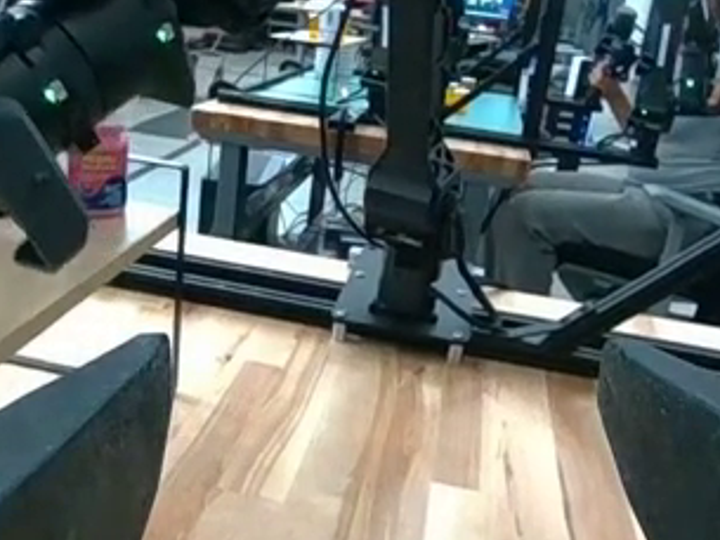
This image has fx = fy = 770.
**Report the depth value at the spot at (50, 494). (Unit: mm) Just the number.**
67

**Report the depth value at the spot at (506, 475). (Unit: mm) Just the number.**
546

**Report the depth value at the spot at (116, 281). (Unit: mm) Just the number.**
752

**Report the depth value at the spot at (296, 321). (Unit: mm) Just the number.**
730

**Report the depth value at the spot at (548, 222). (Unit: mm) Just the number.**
1644

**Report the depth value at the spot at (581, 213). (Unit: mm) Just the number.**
1609

